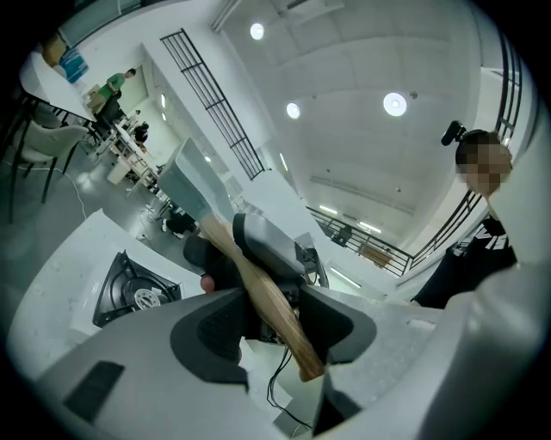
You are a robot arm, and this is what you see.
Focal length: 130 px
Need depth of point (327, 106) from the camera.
3.528 metres
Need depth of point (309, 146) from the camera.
5.498 metres
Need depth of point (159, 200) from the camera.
3.178 metres
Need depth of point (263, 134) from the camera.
4.909 metres
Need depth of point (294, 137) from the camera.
5.557 metres
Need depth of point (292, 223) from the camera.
3.202 metres
